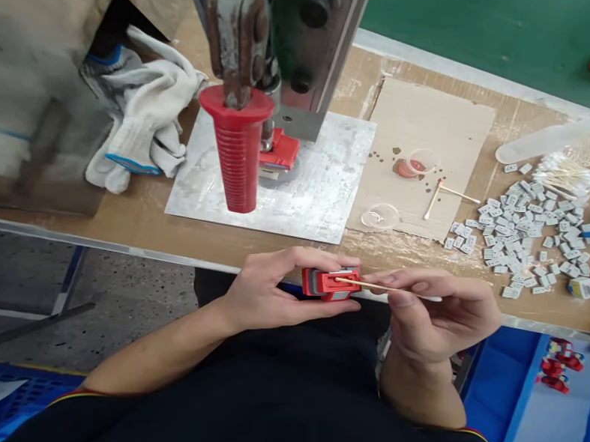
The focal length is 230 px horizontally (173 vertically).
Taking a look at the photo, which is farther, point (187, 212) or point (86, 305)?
point (86, 305)

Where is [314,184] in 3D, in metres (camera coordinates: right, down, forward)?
(0.023, -0.055, 0.276)

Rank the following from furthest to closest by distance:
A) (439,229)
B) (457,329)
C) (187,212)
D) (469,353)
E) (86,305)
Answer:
1. (86,305)
2. (469,353)
3. (439,229)
4. (187,212)
5. (457,329)

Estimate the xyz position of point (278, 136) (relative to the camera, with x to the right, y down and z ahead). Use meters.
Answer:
(-0.012, -0.085, 0.190)

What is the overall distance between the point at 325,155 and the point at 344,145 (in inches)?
1.07

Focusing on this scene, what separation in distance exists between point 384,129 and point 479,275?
0.931ft

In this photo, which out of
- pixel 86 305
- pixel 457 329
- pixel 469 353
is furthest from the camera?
pixel 86 305

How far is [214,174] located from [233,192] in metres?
0.156

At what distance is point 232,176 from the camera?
4.66 inches

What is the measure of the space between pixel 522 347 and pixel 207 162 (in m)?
0.745

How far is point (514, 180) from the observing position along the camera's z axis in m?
0.310

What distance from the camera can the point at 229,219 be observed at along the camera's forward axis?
0.268 metres

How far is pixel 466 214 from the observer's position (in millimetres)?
300

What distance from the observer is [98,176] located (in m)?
0.253

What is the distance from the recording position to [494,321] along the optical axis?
0.455 feet

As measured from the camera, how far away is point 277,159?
18.8 cm

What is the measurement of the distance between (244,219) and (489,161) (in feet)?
1.106

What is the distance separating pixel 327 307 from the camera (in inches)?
6.93

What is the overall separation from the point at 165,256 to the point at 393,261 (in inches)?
10.89

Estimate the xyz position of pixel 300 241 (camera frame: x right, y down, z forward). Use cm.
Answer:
(0.6, 3.5, 28.4)

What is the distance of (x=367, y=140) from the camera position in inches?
11.14

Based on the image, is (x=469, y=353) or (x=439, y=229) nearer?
(x=439, y=229)
